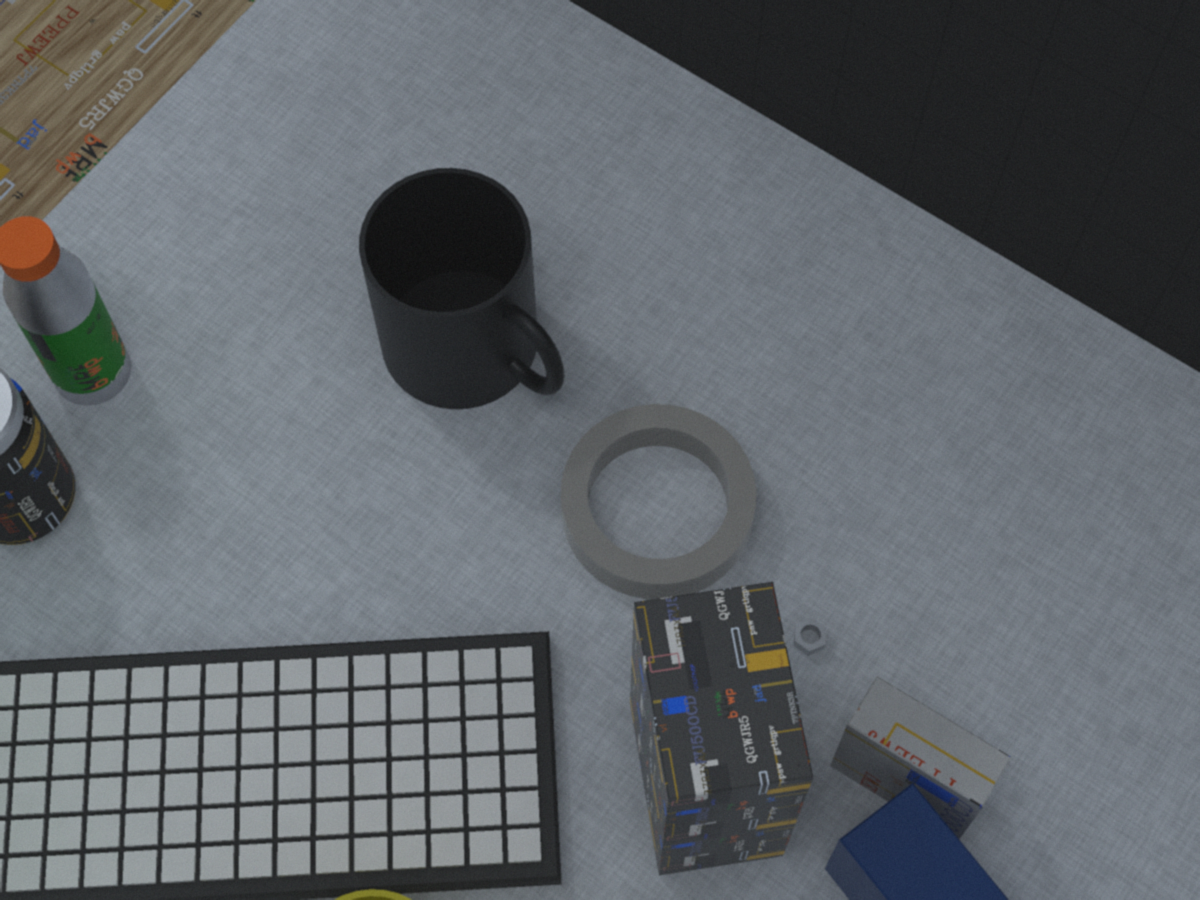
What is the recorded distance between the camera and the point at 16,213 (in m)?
2.22

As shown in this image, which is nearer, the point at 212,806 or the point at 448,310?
the point at 212,806

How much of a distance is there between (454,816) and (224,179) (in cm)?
41.2

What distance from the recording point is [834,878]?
958mm

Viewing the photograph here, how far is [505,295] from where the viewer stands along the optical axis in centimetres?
97.9

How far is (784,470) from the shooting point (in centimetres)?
105.5

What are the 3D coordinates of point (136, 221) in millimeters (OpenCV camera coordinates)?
(-270, -133, 1122)

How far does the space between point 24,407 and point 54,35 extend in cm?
148.6

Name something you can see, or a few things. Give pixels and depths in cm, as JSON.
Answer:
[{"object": "mug", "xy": [450, 268], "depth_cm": 109.9}]

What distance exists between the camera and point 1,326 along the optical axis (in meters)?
1.09

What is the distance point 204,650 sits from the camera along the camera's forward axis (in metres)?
1.00

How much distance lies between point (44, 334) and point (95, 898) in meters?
0.29

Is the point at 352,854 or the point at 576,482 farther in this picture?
the point at 576,482

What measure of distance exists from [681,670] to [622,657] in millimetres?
168

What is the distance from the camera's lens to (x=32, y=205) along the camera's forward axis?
7.298ft

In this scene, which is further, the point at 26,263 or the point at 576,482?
the point at 576,482

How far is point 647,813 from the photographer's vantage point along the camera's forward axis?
977mm

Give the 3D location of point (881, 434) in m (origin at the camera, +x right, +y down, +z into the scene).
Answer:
(0.156, -0.009, 1.064)
